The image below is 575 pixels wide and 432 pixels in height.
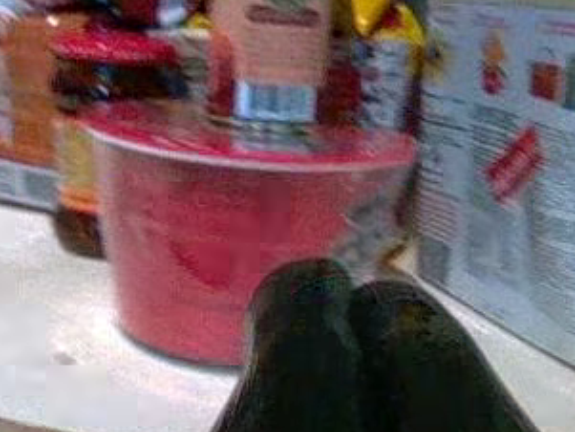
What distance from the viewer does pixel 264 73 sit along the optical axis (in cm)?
30.2

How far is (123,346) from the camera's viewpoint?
0.30 metres

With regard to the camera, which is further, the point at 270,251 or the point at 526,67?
the point at 526,67

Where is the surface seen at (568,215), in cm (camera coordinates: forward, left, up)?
(29.3, -10.7, 0.0)

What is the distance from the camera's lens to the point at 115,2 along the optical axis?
410mm

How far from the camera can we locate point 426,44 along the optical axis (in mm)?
358

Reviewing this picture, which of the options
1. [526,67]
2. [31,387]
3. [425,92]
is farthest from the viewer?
[425,92]

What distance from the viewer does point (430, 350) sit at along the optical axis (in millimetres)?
71

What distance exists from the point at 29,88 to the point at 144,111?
0.470 ft

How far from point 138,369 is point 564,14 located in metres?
0.20

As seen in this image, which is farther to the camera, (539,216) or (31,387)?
(539,216)

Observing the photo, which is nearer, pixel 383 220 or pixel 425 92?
pixel 383 220

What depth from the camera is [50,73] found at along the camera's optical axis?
0.42 metres

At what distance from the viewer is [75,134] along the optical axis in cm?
37.4

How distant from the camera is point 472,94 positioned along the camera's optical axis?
0.33 metres

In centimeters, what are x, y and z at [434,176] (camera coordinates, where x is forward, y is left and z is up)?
(36.8, -7.0, 1.8)

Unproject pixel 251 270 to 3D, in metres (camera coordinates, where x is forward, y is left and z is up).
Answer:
(0.266, 0.013, -0.019)

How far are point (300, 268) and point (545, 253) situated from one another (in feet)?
0.73

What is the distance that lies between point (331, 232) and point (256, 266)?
28mm

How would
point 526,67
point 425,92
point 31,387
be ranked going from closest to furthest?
1. point 31,387
2. point 526,67
3. point 425,92

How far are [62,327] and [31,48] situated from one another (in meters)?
0.18

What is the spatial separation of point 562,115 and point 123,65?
0.20 m

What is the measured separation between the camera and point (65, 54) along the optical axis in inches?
14.32
